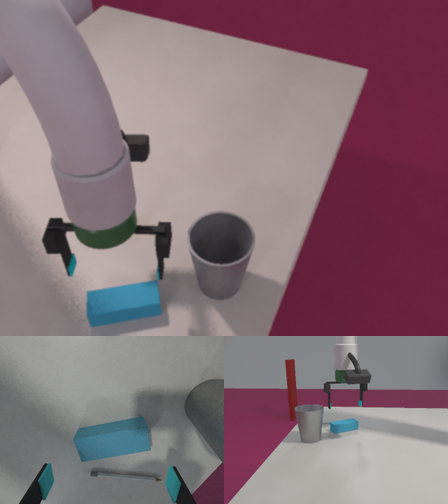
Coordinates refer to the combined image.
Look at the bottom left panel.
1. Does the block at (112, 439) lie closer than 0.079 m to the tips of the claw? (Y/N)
Y
